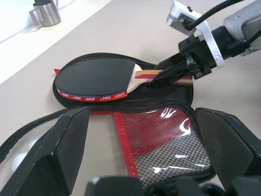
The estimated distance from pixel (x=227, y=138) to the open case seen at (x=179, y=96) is 19.7 cm.
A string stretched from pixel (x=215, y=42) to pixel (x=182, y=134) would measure 13.7 cm.
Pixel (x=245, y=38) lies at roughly 20.8 cm from the camera.
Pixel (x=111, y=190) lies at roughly 4.6 cm from the camera.
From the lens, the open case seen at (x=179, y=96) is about 26.4 cm away.
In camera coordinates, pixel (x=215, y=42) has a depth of 22.2 cm.
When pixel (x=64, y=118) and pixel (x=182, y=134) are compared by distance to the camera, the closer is pixel (x=64, y=118).
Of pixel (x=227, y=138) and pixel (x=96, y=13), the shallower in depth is pixel (x=227, y=138).
